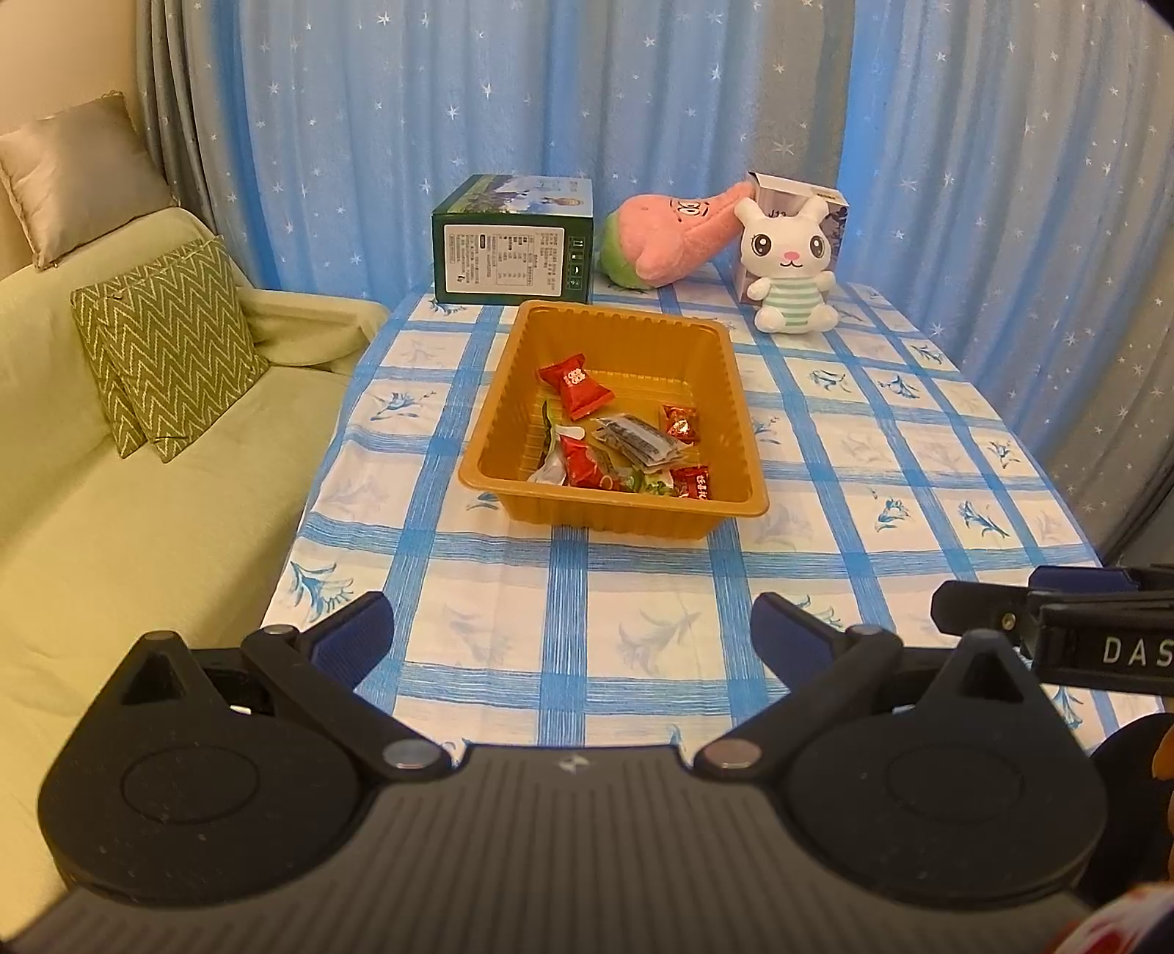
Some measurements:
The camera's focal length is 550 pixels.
What's the camera's distance to the orange tray, in centimetres? Tell me briefly. Maybe 56.6 centimeters.
Quick check: width of the orange tray, in centimetres? Tell me briefly. I'd estimate 21.3 centimeters.
Where along the depth axis is the white rabbit plush located at (789, 253), counting from the camera, in centimetres? Tell me briefly. I'd say 62.5 centimeters.
